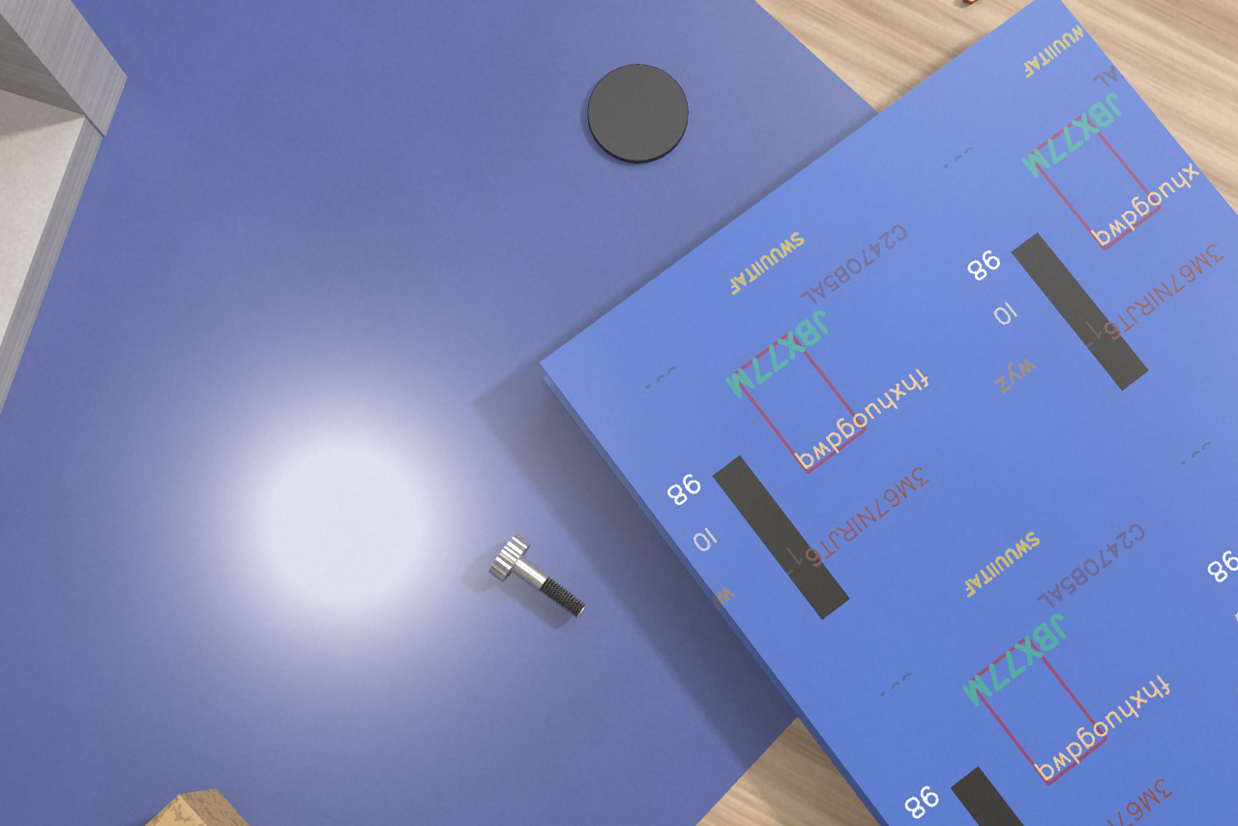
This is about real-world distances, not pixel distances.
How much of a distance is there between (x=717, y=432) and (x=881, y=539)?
0.125ft

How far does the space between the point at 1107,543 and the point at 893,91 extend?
0.348 ft

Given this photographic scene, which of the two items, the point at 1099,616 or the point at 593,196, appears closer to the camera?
the point at 1099,616

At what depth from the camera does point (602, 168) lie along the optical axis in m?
0.408

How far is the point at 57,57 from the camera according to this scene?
1.211ft

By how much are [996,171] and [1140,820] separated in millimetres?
130

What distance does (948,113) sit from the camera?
392mm

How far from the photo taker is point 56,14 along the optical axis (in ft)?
1.189

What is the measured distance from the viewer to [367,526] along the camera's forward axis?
39.6cm

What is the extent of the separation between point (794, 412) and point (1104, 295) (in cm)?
6.6

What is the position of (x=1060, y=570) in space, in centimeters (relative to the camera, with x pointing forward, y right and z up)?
(37.7, 8.6, -3.1)

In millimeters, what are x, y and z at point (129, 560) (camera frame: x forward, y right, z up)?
(394, -99, -30)

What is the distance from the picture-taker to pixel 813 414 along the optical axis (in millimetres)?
382

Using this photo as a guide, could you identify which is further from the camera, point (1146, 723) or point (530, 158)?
point (530, 158)

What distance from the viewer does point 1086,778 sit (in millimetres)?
371

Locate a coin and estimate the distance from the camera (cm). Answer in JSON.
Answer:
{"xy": [637, 113], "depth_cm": 40.8}

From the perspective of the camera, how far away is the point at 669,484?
0.379 meters
